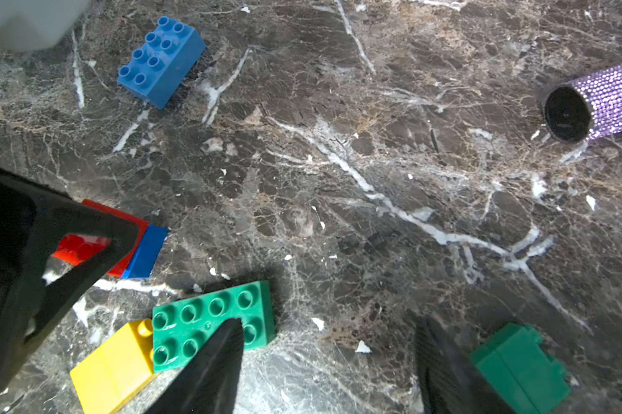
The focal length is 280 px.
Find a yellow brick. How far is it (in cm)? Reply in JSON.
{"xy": [114, 371], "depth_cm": 16.0}
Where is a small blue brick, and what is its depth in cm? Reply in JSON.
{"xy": [173, 47], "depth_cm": 21.6}
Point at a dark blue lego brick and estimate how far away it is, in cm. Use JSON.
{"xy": [140, 268], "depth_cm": 17.5}
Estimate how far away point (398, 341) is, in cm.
16.4
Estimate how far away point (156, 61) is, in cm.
21.5
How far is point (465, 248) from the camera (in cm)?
17.6
